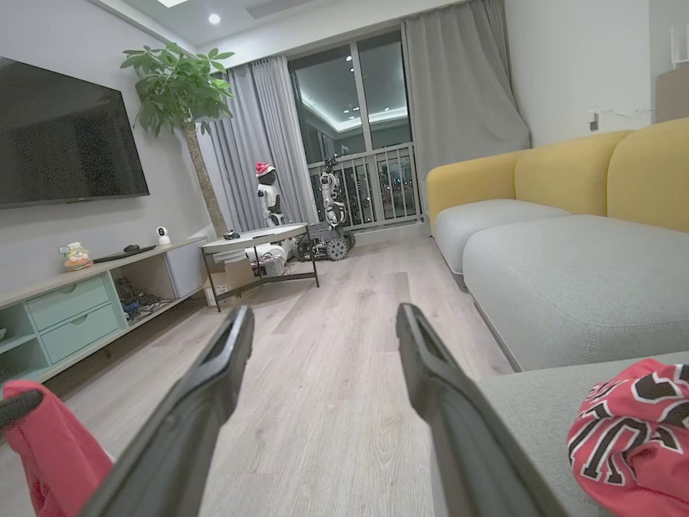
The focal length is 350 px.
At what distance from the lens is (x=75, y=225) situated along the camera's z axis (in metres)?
1.99

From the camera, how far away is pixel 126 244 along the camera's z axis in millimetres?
2329

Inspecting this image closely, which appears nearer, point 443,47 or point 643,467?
point 643,467

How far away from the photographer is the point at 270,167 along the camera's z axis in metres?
3.60

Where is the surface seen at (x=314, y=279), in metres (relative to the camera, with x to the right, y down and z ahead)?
(-0.235, 0.170, 2.833)

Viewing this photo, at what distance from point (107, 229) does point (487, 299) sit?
7.349 ft

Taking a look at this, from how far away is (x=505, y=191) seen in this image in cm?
272.9

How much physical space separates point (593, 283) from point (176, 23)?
13.312ft

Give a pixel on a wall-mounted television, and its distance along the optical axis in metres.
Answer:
[28, 122], 1.748 metres

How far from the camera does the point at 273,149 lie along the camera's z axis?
3884 millimetres

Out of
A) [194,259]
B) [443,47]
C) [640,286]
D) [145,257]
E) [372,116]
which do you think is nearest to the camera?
[640,286]

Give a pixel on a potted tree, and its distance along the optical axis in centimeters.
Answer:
(180, 78), 291.4 centimeters

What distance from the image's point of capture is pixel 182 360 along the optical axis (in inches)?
67.81

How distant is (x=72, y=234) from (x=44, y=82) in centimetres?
87.4

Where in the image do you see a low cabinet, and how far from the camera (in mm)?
(43, 301), 1433 mm

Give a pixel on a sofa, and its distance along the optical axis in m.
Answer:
(653, 164), 1.277 m

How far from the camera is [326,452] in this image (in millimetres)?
950

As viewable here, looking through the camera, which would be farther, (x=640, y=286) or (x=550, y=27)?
(x=550, y=27)

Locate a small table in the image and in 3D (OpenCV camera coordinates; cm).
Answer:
[255,241], at (-59.3, -11.1, 237.2)

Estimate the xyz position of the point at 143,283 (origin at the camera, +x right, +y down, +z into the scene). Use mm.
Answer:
(-1294, 162, 2237)

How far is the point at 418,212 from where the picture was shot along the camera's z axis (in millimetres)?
3946

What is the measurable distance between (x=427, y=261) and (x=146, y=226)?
81.86 inches
